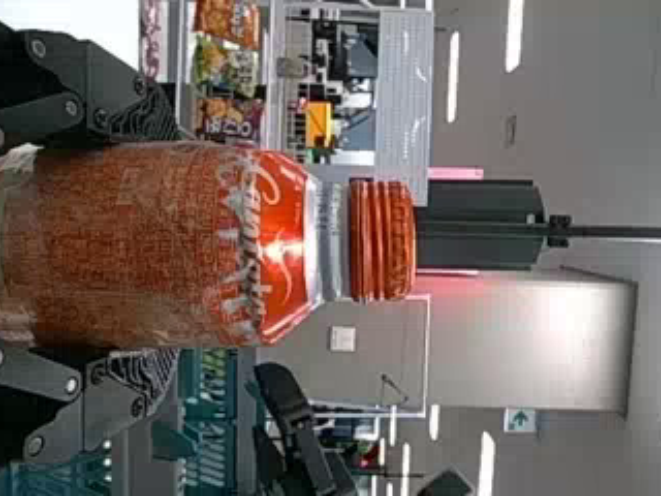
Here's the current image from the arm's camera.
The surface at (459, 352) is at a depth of 235.8 cm.
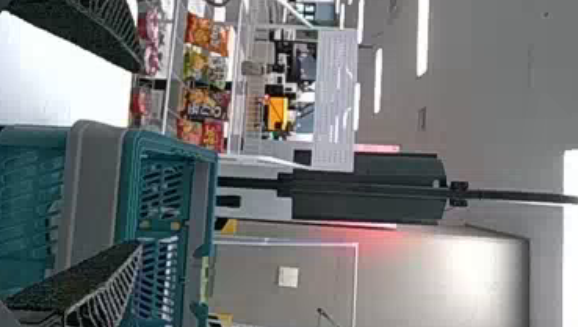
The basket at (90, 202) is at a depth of 27.4 cm.
